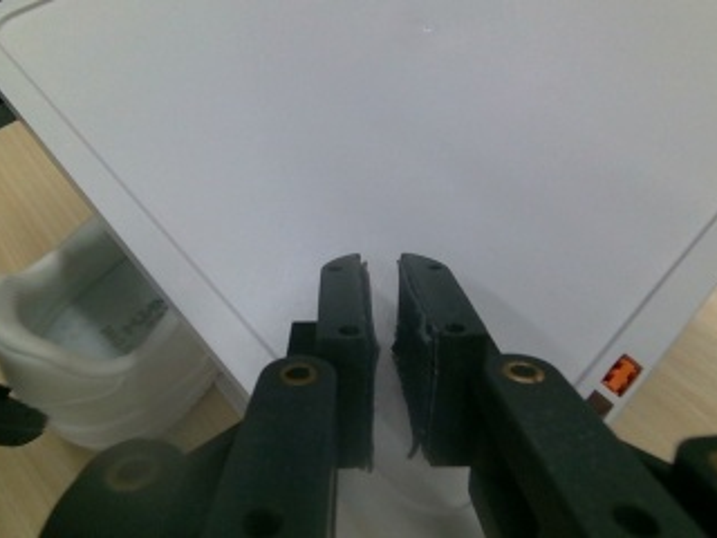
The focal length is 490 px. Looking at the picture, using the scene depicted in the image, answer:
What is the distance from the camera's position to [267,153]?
0.14 m

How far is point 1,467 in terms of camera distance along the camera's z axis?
0.25m

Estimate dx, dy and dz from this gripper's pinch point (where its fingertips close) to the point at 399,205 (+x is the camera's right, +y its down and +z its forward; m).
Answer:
(0.006, -0.022, 0.008)

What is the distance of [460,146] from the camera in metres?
0.14

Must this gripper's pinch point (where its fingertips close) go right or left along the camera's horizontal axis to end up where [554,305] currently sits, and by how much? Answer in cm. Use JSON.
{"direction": "right", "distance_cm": 4.3}

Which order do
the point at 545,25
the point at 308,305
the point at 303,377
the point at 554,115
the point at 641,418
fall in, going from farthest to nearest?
1. the point at 641,418
2. the point at 545,25
3. the point at 554,115
4. the point at 308,305
5. the point at 303,377

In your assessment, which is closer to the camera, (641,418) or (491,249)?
(491,249)

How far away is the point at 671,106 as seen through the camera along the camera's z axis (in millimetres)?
156

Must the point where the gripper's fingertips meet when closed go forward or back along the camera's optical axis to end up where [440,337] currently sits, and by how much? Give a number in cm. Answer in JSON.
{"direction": "back", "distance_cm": 3.9}

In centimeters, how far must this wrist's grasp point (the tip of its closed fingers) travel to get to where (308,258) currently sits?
2.2

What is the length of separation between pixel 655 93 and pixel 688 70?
0.070ft

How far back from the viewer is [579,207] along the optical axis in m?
0.14

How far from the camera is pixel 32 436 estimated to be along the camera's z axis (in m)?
0.20

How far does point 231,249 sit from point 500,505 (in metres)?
0.09

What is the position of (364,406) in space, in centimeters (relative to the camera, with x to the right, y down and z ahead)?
(0.1, 2.2, 7.8)

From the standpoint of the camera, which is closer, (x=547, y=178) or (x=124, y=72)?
(x=547, y=178)

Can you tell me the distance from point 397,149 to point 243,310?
0.06 meters

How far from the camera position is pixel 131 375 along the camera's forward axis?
217 millimetres

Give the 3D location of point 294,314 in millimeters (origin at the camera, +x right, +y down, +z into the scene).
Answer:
(-14, 10, 106)

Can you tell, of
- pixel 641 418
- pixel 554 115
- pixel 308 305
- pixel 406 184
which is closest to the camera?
pixel 308 305

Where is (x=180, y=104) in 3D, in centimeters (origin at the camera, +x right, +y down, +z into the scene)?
(-5.7, -5.3, 15.4)

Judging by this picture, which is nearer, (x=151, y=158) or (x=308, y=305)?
(x=308, y=305)

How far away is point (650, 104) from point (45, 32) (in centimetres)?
21.0

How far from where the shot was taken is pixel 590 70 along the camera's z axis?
0.542ft

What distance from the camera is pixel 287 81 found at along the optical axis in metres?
0.16

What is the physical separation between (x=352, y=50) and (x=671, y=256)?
118 mm
